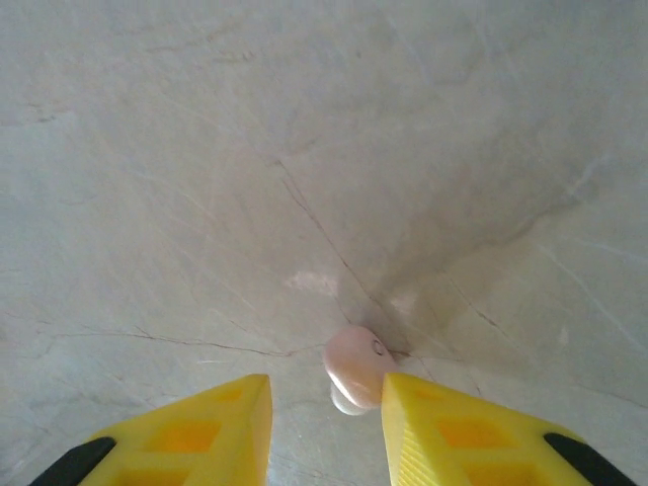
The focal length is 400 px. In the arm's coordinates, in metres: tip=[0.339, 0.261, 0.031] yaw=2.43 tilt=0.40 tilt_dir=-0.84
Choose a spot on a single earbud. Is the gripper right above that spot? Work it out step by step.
Single earbud: at (354, 368)
Where the gripper would land: (335, 377)
Error right in the picture ≈ 0.004 m
Error up in the picture ≈ 0.003 m
Picture right, in the arm's axes = (cos(yaw), sin(yaw)) = (cos(2.43), sin(2.43)) = (-0.757, 0.653)
Picture up, in the arm's axes = (-sin(yaw), cos(yaw)) = (-0.653, -0.757)
Move = error right × picture right + error up × picture up = 0.004 × (-0.757, 0.653) + 0.003 × (-0.653, -0.757) = (-0.005, 0.000) m
Target = tip + move = (0.339, 0.261) + (-0.005, 0.000) = (0.334, 0.261) m
Length of the move = √((-0.005)² + 0.000²) = 0.005 m
Lined up (within 0.02 m)? 0.005 < 0.02, so yes
